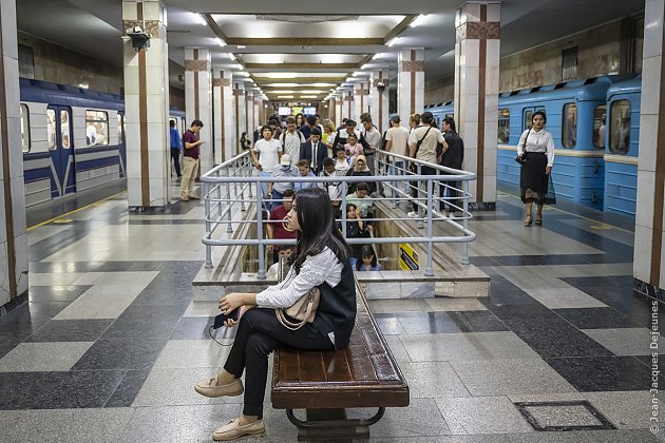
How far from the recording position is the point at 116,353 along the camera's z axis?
16.9 feet

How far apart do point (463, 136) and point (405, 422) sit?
9955 millimetres

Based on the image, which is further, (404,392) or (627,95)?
(627,95)

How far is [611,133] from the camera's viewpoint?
12.4 meters

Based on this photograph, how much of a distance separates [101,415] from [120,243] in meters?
5.94

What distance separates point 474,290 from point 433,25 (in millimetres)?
11078

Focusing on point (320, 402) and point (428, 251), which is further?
point (428, 251)

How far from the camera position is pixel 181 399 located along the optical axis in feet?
14.1

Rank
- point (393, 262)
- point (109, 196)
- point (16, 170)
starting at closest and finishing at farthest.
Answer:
point (16, 170) < point (393, 262) < point (109, 196)

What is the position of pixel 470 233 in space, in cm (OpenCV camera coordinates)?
(135, 12, 704)

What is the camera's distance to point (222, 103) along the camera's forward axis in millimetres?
28672

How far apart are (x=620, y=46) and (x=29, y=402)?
51.0ft

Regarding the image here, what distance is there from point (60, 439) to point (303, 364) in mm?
1354

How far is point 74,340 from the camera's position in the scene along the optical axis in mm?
5484

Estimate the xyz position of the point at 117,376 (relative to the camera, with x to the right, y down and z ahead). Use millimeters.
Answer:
(-1406, 1012, 4695)

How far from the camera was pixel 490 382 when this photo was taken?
179 inches

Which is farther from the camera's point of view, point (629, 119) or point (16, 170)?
point (629, 119)

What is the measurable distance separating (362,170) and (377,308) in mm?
4480

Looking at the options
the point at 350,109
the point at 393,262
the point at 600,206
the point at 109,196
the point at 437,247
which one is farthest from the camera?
the point at 350,109

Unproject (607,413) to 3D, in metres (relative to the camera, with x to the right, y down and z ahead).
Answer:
(1.56, 1.09, 4.06)

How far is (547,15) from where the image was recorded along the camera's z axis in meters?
15.5

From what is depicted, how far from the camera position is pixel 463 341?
5.41 metres

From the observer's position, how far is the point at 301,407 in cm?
332
